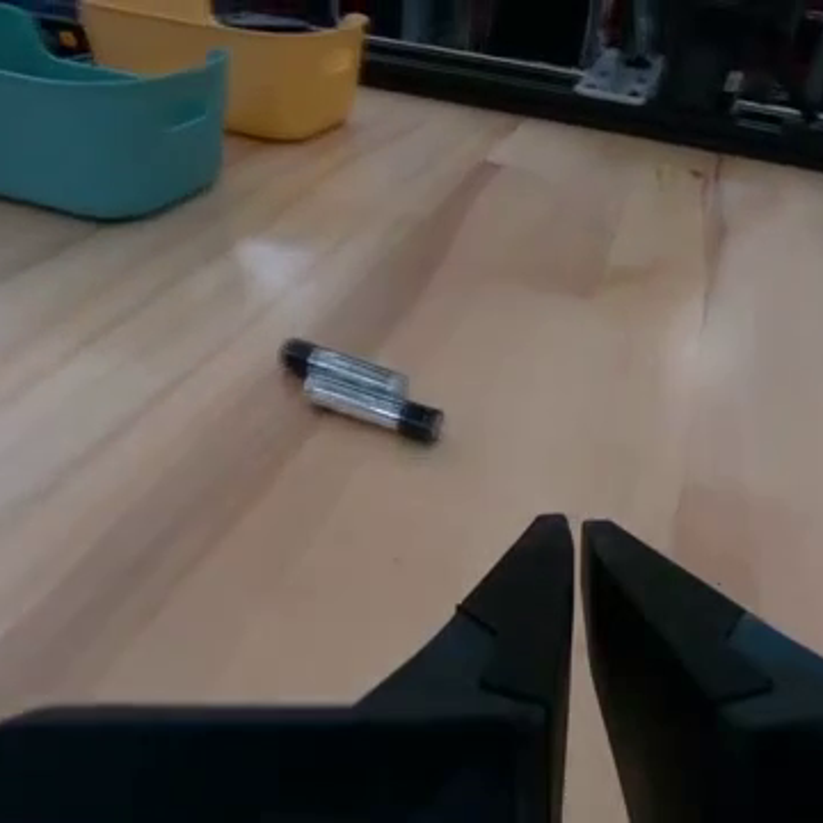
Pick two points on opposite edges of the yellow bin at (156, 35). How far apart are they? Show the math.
Physical size ~ 14.7 cm
Opposite edges: (94, 57), (354, 80)
Size in the image = sqrt((354 - 94)**2 + (80 - 57)**2) = 261 px
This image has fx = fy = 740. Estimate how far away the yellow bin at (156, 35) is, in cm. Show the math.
Distance = focal length * physical size / size in the image = 740 * 14.7 / 261 = 41.7 cm
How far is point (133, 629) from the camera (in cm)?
16.2
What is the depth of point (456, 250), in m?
0.34
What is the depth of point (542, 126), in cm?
52.1
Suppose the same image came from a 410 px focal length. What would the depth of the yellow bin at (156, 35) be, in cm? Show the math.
Distance = focal length * physical size / size in the image = 410 * 14.7 / 261 = 23.1 cm
